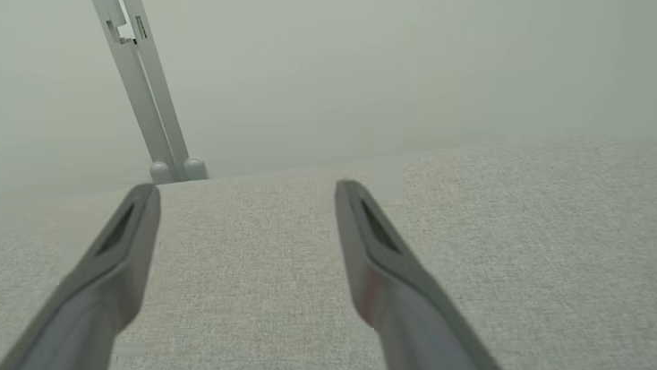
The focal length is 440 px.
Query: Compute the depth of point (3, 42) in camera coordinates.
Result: About 65.0 centimetres.
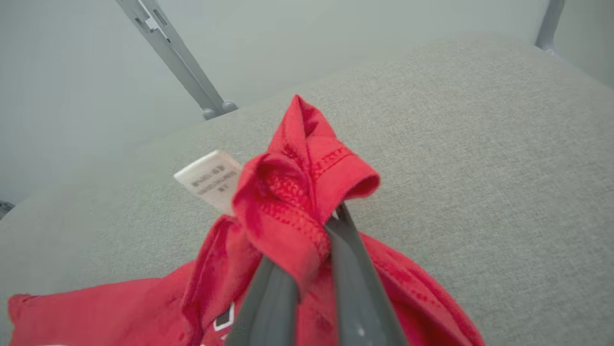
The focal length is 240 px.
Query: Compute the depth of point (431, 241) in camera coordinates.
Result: About 17.8 centimetres.
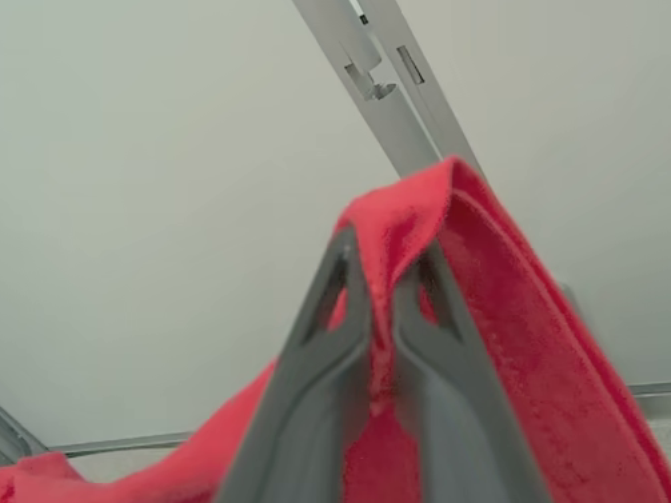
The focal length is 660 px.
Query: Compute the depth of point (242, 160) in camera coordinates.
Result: About 67.3 centimetres.
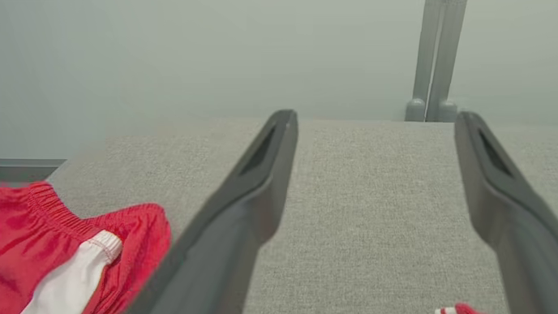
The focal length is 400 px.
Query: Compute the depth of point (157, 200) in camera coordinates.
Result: About 40.3 centimetres.
